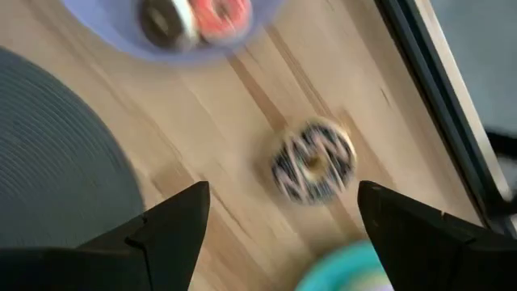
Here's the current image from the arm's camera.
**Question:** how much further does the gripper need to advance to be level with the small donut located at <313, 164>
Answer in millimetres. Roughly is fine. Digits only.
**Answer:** 126

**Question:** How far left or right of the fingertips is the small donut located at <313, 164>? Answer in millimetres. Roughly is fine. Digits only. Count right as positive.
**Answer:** +35

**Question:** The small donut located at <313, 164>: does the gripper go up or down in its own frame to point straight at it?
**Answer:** down

